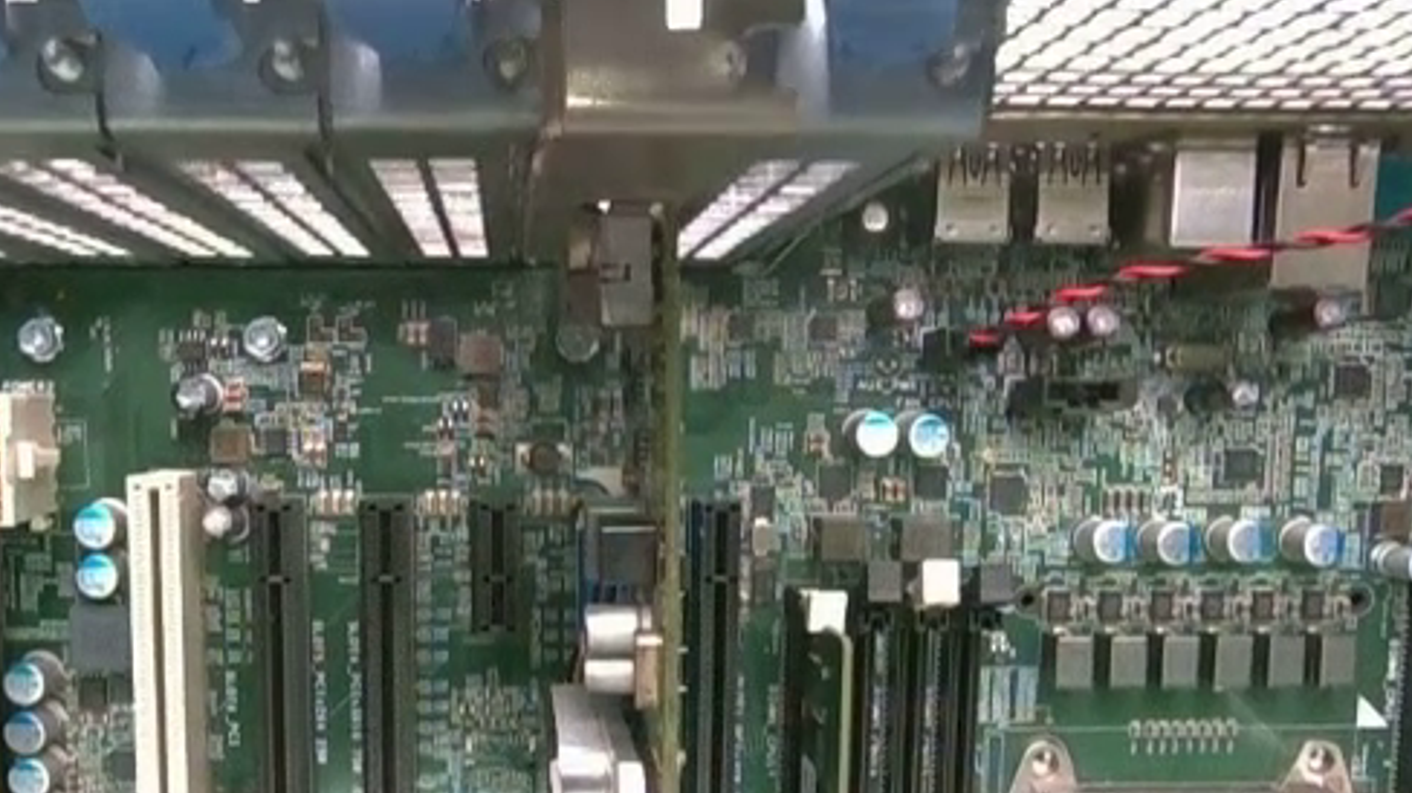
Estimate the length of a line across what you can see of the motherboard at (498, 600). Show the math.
Real size ≈ 27.6 cm
Opposite edges: (3, 569), (1404, 659)
Size in pixels = sqrt((1404 - 3)^2 + (659 - 569)^2) = 1404 px
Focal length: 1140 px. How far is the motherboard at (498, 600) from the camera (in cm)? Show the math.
Depth = focal length * real size / size in pixels = 1140 * 27.6 / 1404 = 22.4 cm
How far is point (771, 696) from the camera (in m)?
0.222
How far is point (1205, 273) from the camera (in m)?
0.197
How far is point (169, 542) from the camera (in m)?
0.205
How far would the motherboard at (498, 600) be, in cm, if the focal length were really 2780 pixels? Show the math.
Depth = focal length * real size / size in pixels = 2780 * 27.6 / 1404 = 54.6 cm
